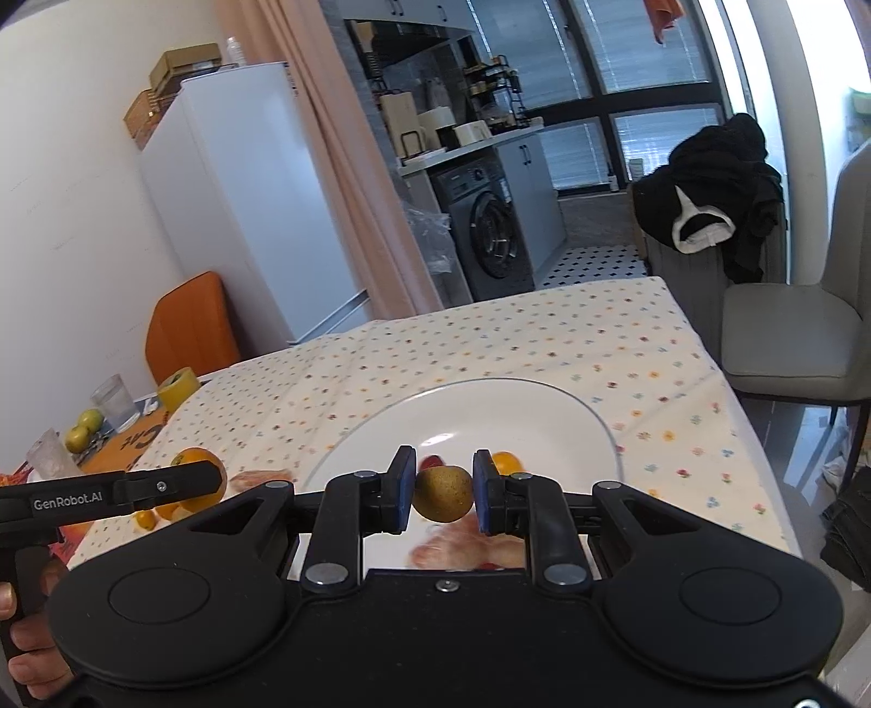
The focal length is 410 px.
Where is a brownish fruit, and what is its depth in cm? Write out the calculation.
Position in the image: (442, 493)
Endpoints: (435, 522), (451, 465)
Apparent size = sqrt((451 - 435)**2 + (522 - 465)**2) = 59 px
True size ~ 1.9 cm
Distance = focal length * true size / apparent size = 410 * 1.9 / 59 = 13.2 cm
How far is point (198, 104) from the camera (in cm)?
78.3
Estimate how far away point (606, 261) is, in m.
2.326
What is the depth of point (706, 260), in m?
0.914
